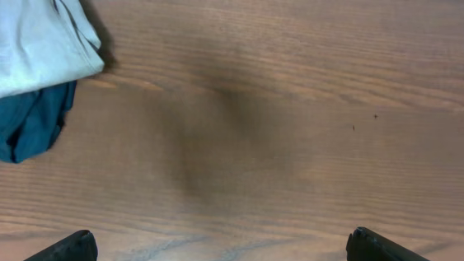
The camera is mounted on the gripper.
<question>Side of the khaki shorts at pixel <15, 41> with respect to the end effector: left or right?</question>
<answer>Looks like left.</answer>
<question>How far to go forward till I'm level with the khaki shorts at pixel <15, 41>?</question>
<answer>Close to 23.9 cm.</answer>
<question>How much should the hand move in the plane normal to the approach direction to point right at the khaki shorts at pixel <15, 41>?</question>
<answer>Go 22.6 cm left and 5.0 cm up.</answer>
